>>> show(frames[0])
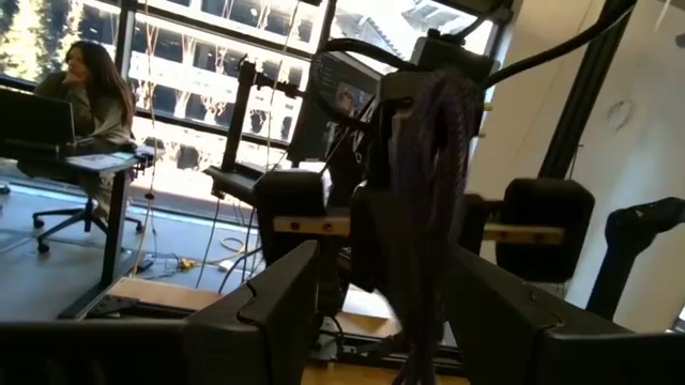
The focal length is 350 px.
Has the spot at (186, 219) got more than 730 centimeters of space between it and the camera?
No.
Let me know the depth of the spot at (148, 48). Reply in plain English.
Estimated at 298 centimeters.
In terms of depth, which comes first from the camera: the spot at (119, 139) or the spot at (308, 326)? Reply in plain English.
The spot at (308, 326) is nearer.
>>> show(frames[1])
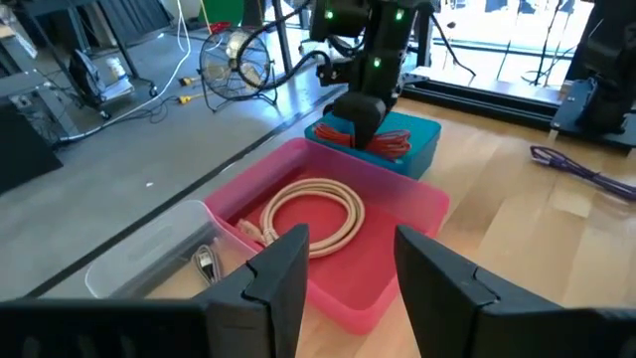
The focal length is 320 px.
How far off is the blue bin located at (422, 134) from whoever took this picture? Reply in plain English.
50 centimeters from the camera.
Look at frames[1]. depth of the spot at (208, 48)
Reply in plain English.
288 centimeters from the camera.
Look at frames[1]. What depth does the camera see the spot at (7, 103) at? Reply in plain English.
I'd say 196 centimeters.
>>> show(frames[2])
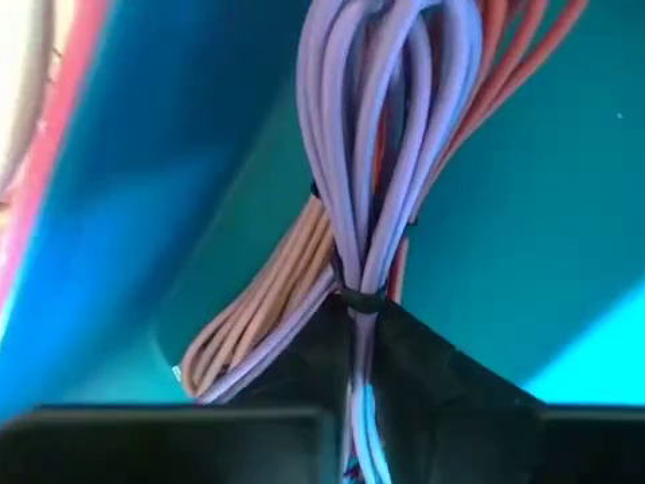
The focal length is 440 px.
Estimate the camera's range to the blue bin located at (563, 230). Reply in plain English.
11 centimeters or so.
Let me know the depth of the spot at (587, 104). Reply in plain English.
Its depth is about 10 centimeters.
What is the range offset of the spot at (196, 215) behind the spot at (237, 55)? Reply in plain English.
Approximately 3 centimeters.
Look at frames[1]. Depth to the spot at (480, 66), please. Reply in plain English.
It's 272 centimeters away.
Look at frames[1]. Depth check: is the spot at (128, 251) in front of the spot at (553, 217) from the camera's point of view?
Yes.
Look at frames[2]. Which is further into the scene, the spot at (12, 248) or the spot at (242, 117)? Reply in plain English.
That would be the spot at (242, 117).
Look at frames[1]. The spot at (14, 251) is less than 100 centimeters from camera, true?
No.
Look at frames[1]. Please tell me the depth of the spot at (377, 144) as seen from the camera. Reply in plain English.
Somewhere near 46 centimeters.
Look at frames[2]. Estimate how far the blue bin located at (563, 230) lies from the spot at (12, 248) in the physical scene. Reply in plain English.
12 centimeters or so.
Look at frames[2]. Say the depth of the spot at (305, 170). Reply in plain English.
Its depth is about 12 centimeters.
